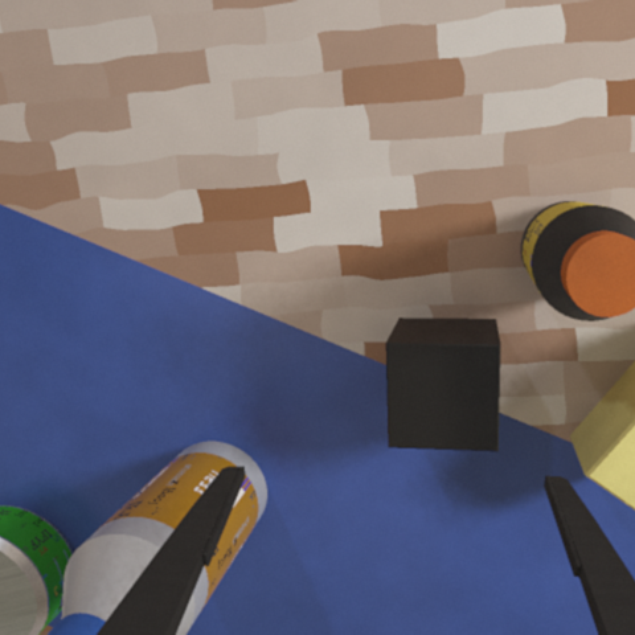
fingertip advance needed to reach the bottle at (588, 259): 2 inches.
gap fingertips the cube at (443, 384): 4 inches.
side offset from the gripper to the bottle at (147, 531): 4 inches to the left.
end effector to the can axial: 4 inches.
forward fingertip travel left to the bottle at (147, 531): 2 inches.
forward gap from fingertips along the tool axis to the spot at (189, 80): 7 inches.
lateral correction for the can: 9 inches to the left.
